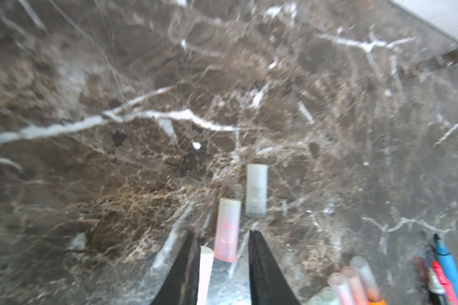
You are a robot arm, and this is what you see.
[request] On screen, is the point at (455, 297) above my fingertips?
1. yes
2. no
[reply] 2.
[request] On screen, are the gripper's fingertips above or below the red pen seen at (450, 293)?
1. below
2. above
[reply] 2.
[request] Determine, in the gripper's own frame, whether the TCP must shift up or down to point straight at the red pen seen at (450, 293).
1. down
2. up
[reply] 1.
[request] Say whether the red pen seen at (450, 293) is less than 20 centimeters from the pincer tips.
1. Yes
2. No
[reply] 2.
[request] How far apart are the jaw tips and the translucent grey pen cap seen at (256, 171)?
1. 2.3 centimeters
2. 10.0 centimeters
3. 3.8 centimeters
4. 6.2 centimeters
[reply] 4.
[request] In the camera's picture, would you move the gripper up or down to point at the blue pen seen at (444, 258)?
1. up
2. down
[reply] 2.
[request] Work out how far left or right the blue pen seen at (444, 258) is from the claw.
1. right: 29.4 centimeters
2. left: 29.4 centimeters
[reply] 1.
